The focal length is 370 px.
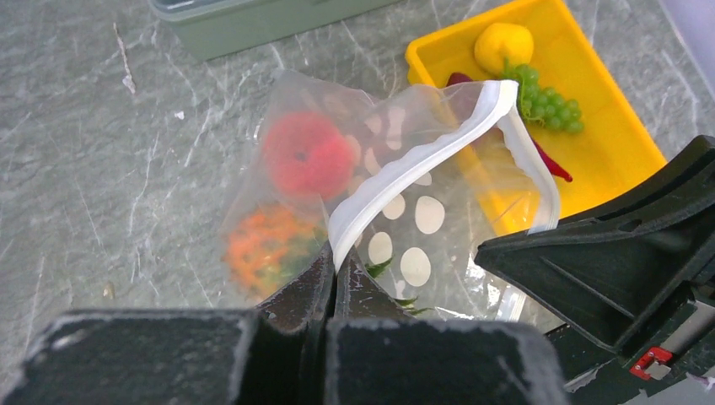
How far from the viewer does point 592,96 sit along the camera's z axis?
0.511 m

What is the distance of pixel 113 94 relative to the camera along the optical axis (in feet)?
1.507

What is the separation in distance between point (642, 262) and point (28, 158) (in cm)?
59.5

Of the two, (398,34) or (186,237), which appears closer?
(186,237)

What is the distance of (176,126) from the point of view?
46.2 cm

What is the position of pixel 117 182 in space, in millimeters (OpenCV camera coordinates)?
(-291, -27, 440)

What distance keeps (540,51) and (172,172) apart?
21.78 inches

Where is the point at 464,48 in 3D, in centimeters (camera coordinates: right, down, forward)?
(15.5, -22.4, 52.0)

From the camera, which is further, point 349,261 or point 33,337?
point 33,337

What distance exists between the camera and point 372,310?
79 millimetres

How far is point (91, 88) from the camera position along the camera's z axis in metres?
0.458

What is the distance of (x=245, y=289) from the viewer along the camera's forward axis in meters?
0.434

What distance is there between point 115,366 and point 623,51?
753 millimetres

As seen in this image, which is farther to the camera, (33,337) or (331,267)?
(33,337)

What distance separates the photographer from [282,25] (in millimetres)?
469

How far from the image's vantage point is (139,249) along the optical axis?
1.405ft
